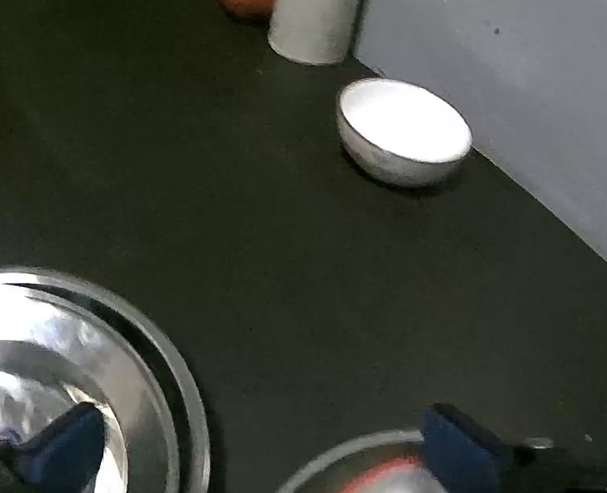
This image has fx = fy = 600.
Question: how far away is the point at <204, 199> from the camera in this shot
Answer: 34.2 cm

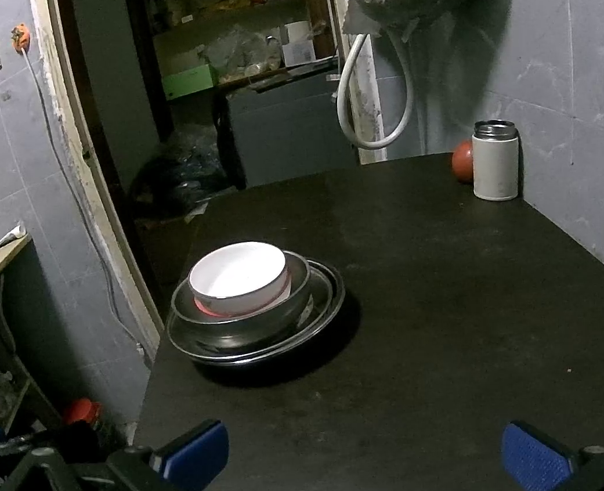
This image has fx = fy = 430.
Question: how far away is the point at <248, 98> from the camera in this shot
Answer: 131.3 cm

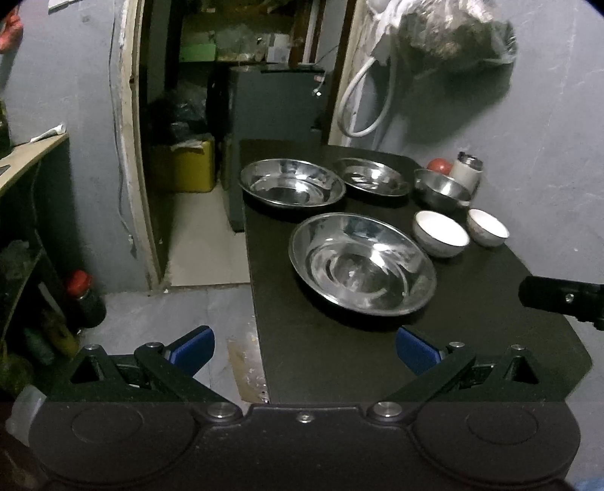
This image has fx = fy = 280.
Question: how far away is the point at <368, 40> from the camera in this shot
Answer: 60.7 cm

